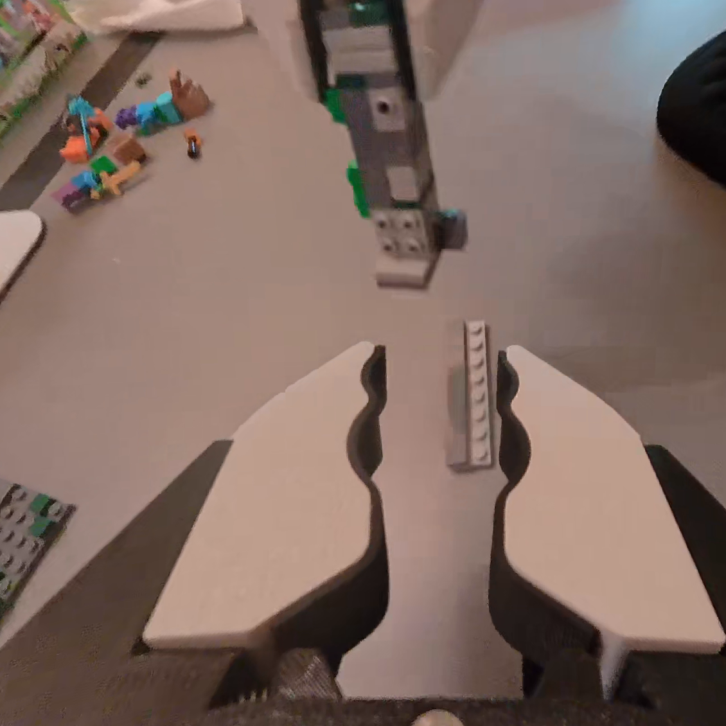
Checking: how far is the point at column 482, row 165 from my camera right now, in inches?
~10.7 in
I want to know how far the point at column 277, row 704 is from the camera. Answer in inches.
~2.1 in
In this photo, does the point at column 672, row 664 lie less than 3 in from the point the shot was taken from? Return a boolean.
true
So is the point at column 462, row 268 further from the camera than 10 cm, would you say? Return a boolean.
true
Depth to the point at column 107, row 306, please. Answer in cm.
~31.4 cm
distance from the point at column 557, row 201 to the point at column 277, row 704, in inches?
~9.5 in
